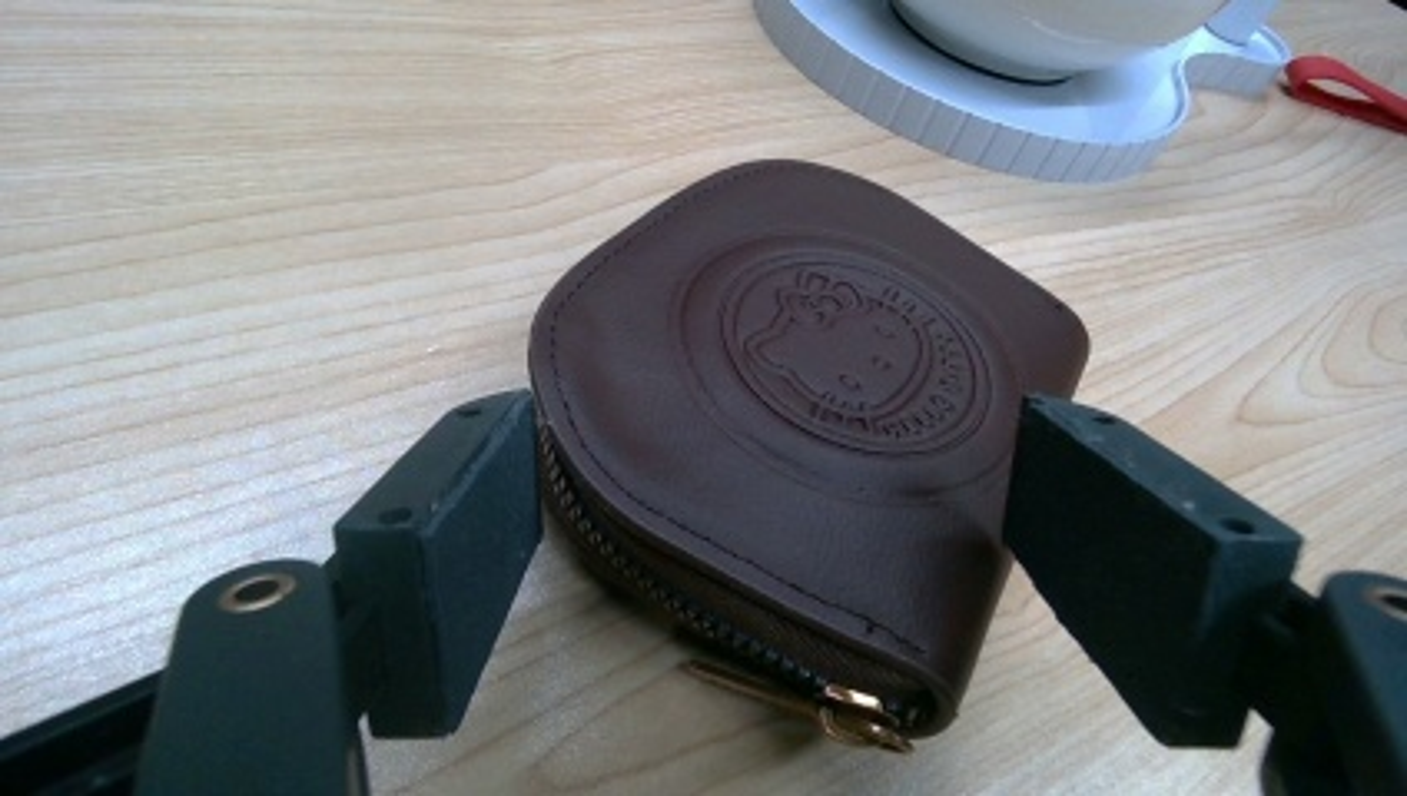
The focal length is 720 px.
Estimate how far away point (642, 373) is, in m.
0.11
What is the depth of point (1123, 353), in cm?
19.1
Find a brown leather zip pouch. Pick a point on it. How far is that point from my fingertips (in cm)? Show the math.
Where the fingertips would meet: at (765, 446), depth ~ 11.4 cm
Brown leather zip pouch: at (794, 349), depth ~ 12.3 cm
Forward = object depth - fingertip depth = 12.3 - 11.4 = 0.9 cm
Right of the fingertips ~ 0.6 cm
Down from the fingertips ~ -1.6 cm
Total distance = sqrt(forward**2 + right**2 + down**2) = sqrt(0.9**2 + 0.6**2 + (-1.6)**2) = 1.9 cm
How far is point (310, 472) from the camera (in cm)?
12.2
